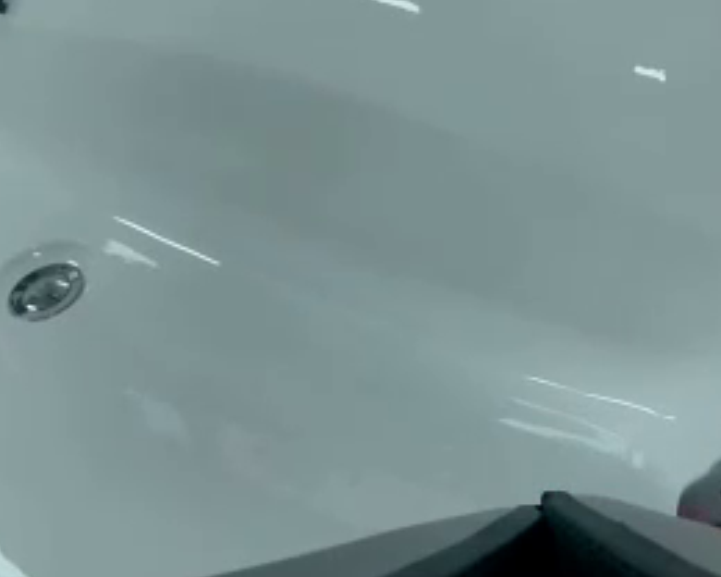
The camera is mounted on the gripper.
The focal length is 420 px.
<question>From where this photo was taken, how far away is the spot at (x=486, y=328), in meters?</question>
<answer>0.277 m.</answer>
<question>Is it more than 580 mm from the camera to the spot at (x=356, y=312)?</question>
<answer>No.</answer>
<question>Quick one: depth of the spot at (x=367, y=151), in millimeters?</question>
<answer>281 mm.</answer>
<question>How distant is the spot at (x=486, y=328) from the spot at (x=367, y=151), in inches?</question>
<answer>5.7 in.</answer>
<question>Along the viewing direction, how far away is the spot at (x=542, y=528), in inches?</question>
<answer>3.5 in.</answer>
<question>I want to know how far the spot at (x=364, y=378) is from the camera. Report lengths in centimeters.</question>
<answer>30.2 cm.</answer>
